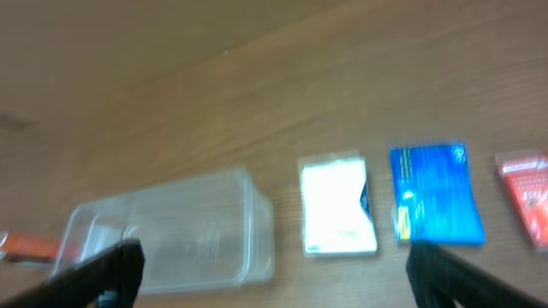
### What is the current distance between the fingertips and the container at <199, 219>? I need it in meters. A rough figure will do. Answer in JSON.
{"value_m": 0.38}

